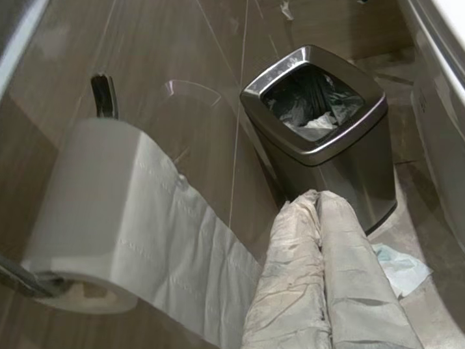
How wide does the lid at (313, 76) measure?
19.0 cm
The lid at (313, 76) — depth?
76.9 cm
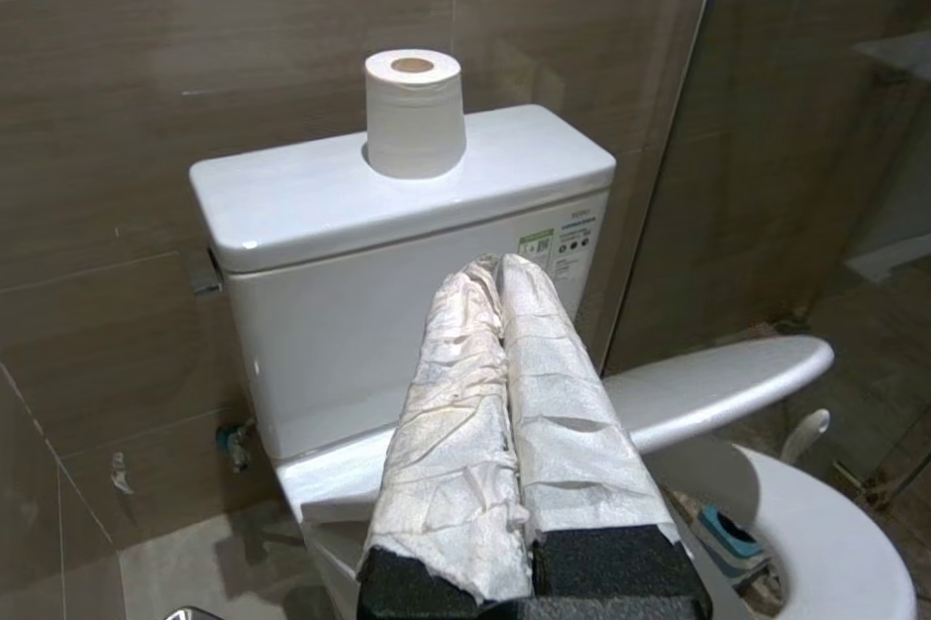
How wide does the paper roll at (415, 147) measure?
9.3 cm
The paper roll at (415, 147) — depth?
61.8 cm
